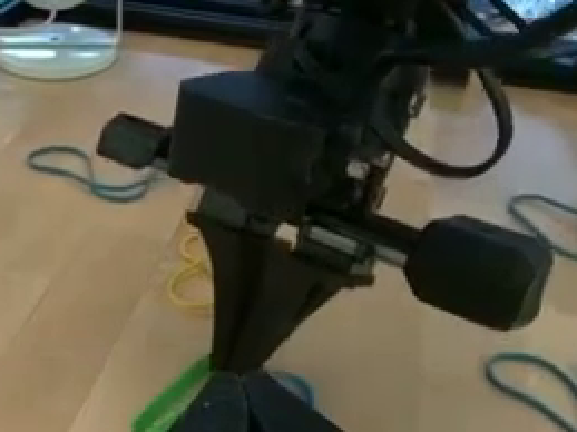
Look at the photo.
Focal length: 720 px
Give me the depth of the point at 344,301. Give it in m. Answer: about 0.38 m
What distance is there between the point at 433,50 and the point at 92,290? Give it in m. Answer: about 0.20 m
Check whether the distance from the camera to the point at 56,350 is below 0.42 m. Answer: yes
